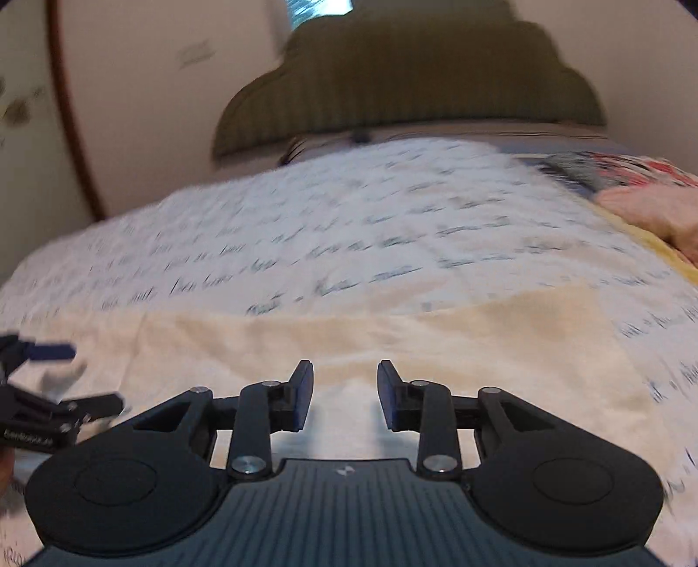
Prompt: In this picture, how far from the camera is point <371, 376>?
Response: Roughly 20.5 cm.

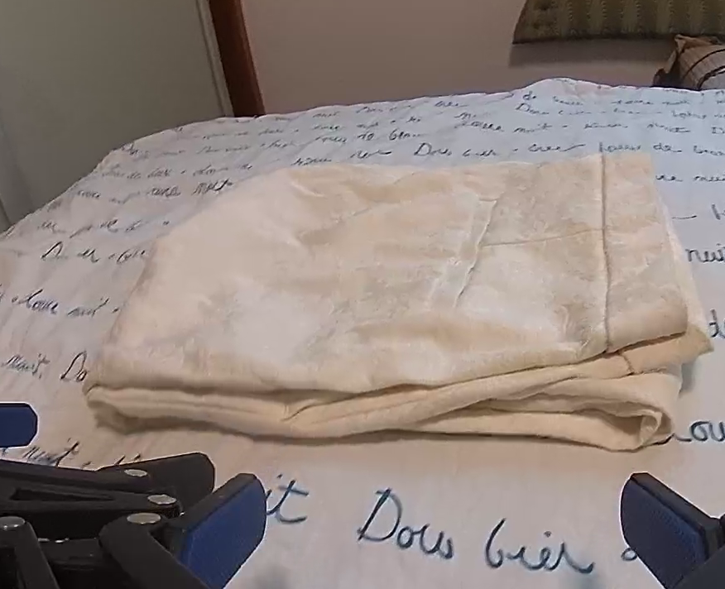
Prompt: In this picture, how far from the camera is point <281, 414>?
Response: Roughly 24.7 cm.

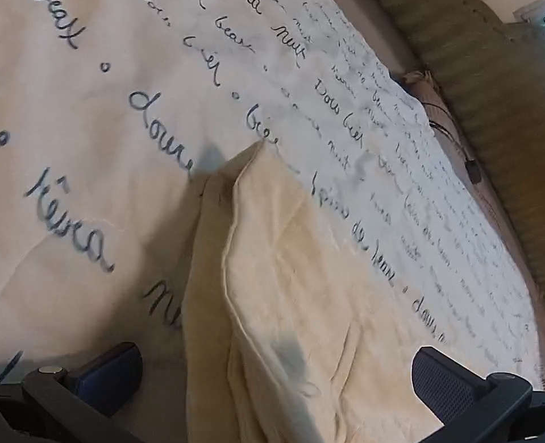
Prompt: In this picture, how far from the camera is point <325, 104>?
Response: Roughly 35.5 cm.

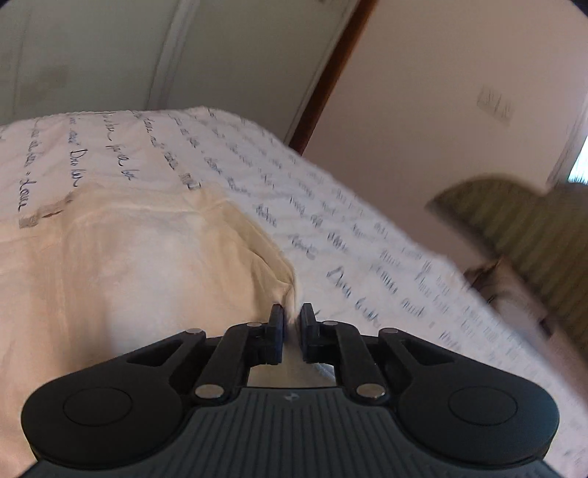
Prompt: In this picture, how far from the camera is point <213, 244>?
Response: Roughly 17.0 cm.

